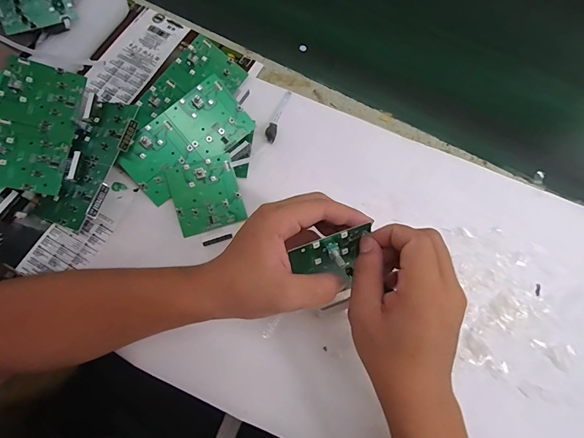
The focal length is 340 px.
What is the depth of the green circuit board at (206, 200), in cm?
38.8
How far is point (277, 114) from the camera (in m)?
0.43
